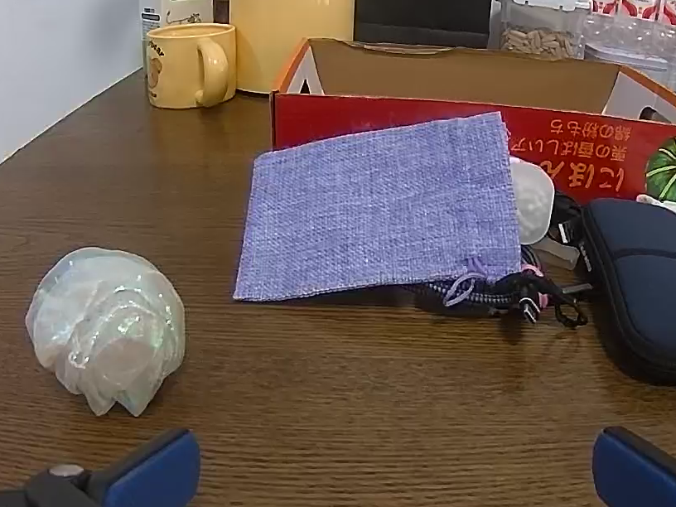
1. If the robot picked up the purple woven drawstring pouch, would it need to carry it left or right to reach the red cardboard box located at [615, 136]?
right
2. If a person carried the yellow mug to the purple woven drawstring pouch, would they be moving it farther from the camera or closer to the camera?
closer
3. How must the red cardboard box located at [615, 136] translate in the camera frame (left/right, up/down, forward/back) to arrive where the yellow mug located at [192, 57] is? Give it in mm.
left 353 mm, up 123 mm, forward 167 mm
